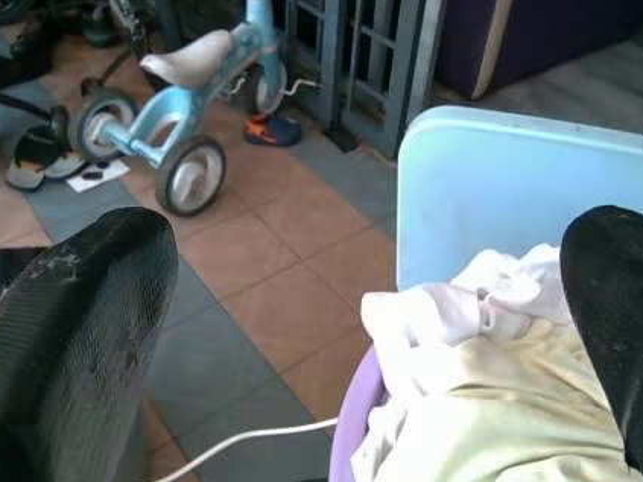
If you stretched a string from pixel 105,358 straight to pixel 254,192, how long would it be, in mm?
1225 mm
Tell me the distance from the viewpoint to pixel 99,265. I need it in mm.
75 mm
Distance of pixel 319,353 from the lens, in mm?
1032 mm
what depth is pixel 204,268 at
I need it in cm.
114.0 cm
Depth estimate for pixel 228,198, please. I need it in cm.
127.3 cm
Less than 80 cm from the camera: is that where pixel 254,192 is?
no
